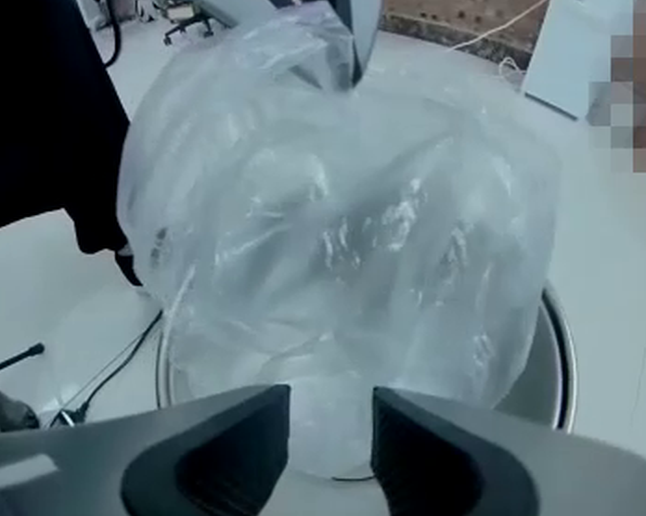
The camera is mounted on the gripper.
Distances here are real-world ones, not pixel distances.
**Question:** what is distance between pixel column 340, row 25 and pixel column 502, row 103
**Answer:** About 118.8 cm

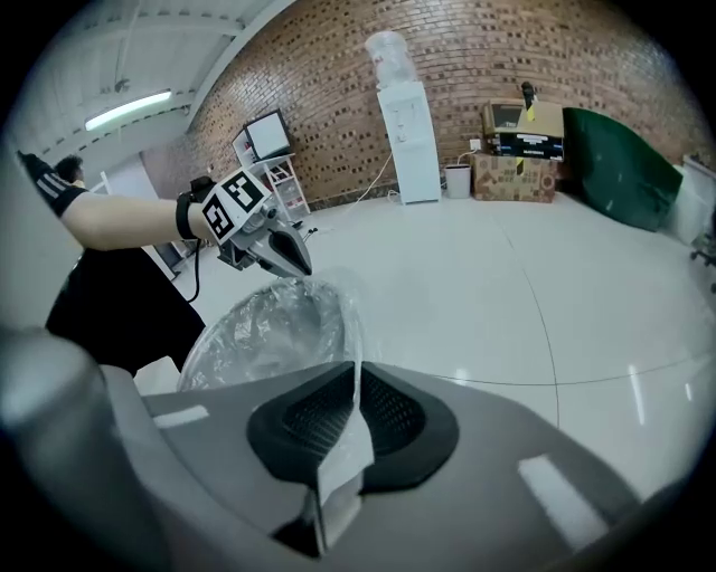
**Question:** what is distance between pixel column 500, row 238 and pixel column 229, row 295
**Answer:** About 158.3 cm

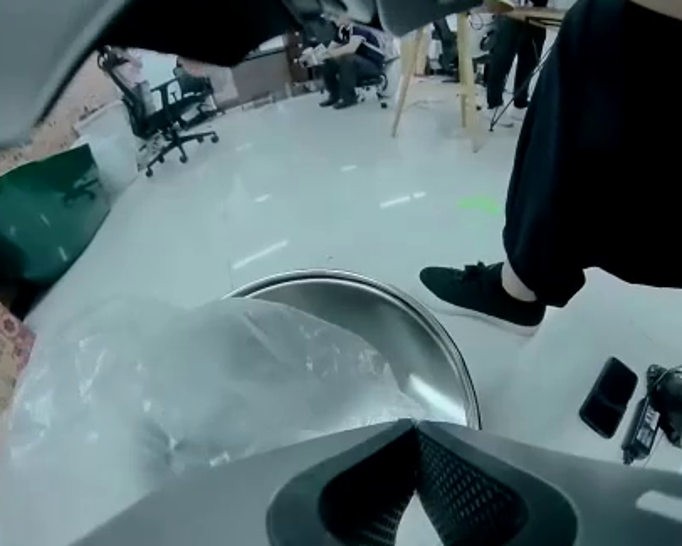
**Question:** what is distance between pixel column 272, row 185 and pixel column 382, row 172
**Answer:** About 48.8 cm

